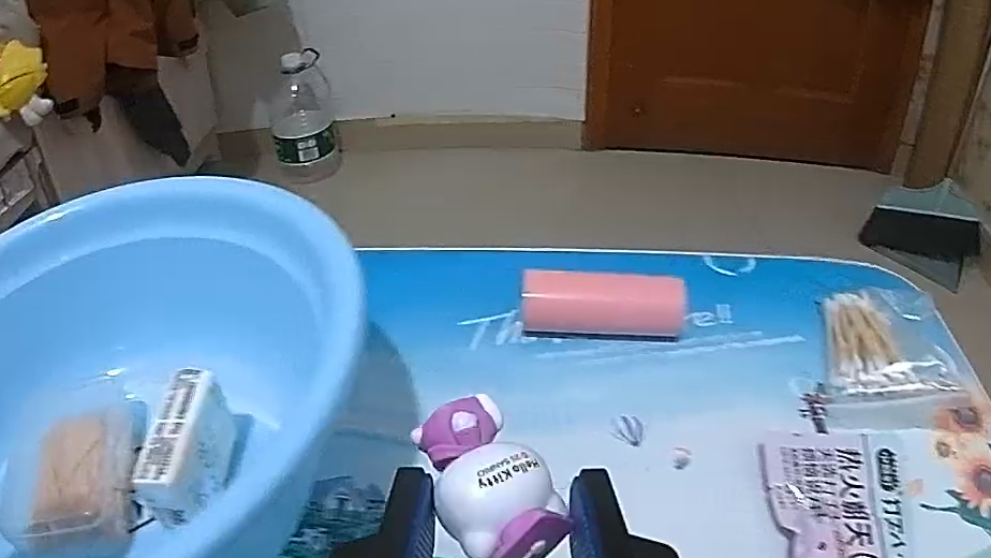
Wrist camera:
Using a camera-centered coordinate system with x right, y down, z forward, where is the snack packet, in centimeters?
(15.2, 9.5, 24.3)
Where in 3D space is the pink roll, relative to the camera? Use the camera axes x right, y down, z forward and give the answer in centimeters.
(5.6, -0.4, 33.9)
